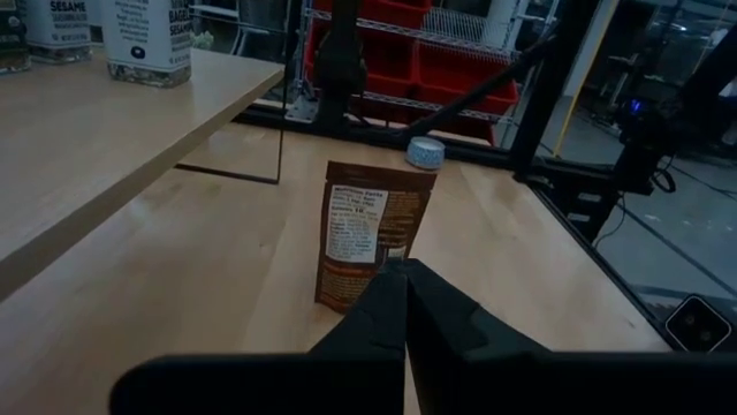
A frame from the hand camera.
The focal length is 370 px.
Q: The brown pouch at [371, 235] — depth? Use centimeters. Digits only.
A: 28.9
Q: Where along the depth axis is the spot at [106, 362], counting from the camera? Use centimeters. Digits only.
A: 23.2
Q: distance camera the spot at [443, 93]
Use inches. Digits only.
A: 82.3
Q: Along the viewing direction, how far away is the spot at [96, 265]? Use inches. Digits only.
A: 11.9
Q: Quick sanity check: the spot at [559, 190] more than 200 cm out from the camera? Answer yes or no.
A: no
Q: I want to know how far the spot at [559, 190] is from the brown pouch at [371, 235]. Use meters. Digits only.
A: 0.582
